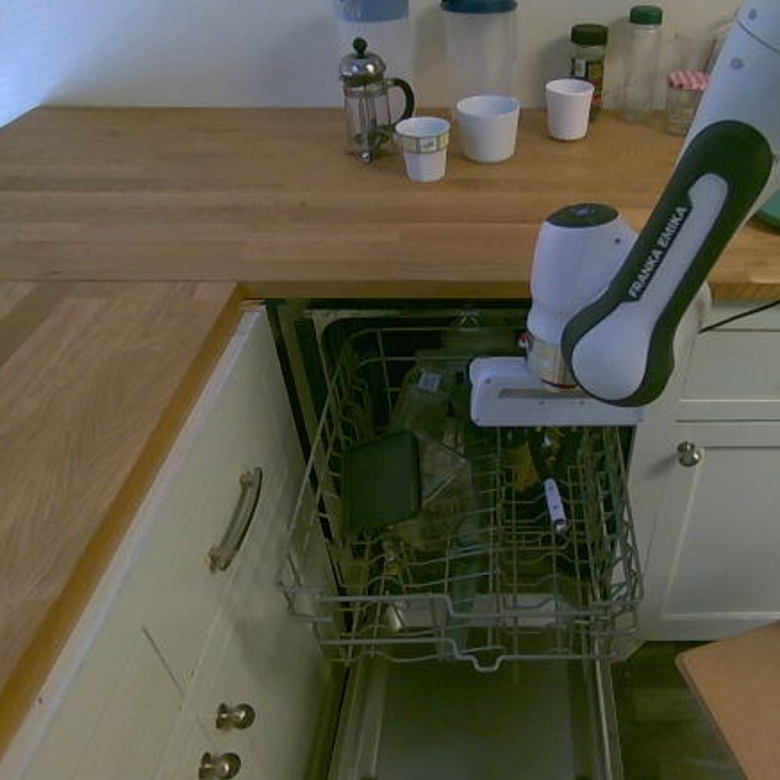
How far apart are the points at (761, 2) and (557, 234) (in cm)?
25.0
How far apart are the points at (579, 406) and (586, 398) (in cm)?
1.2
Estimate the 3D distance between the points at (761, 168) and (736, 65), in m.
0.081
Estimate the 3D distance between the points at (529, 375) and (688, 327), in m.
0.197
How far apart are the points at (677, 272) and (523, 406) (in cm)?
28.8
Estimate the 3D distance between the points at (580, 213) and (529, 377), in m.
0.187
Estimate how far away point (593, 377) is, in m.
0.609
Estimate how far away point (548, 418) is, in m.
0.800
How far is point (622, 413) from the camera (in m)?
0.800
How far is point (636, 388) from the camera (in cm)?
59.8
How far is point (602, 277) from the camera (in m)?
0.681
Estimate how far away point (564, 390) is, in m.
0.762
